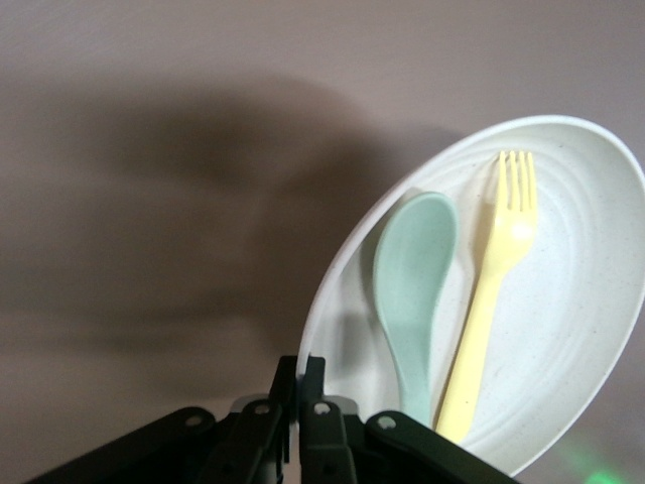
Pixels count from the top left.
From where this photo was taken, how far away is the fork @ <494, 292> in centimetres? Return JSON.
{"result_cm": 18.9}
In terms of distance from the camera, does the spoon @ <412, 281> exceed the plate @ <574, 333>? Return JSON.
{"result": false}
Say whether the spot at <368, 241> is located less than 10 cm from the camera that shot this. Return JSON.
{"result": false}
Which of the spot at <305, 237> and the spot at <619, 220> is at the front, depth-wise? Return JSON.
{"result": "spot at <619, 220>"}
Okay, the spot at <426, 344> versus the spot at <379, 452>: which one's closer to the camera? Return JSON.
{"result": "spot at <379, 452>"}
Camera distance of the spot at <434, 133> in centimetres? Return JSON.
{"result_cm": 25.8}
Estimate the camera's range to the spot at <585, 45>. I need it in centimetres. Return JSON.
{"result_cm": 28.7}
